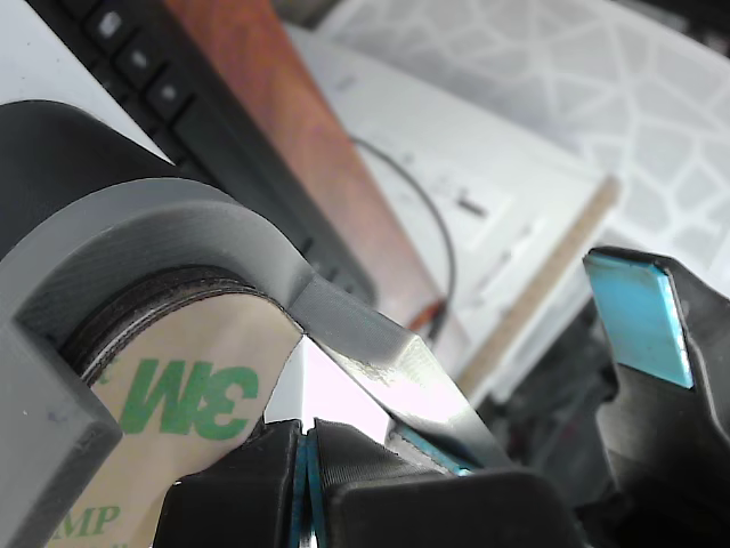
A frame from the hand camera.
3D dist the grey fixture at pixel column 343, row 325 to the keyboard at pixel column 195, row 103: 0.40 m
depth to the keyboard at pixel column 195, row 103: 0.48 m
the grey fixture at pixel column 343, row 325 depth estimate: 0.12 m
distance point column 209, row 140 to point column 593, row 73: 1.74 m
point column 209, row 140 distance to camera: 0.51 m
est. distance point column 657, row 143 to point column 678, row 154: 0.07 m
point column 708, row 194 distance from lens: 1.91 m
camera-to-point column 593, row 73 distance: 2.02 m
